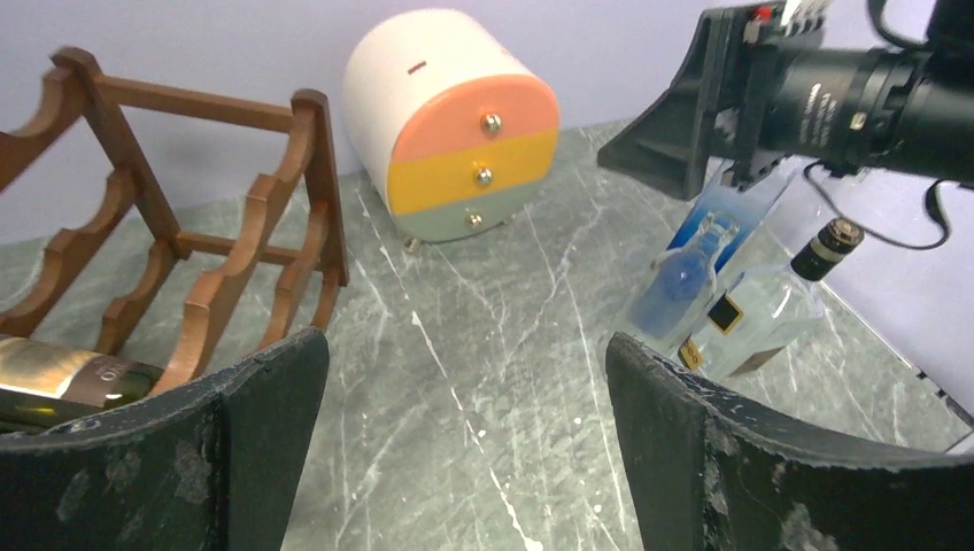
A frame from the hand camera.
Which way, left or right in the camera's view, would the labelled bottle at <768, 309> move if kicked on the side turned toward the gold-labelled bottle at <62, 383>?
right
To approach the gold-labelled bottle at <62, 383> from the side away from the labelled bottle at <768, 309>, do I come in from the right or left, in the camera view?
left
